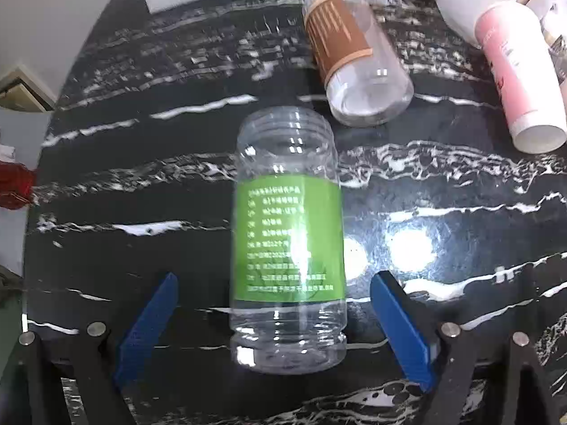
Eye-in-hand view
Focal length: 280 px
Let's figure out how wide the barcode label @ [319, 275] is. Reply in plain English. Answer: I can't see the barcode label here.
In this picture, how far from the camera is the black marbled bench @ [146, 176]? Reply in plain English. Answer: Close to 7.9 inches.
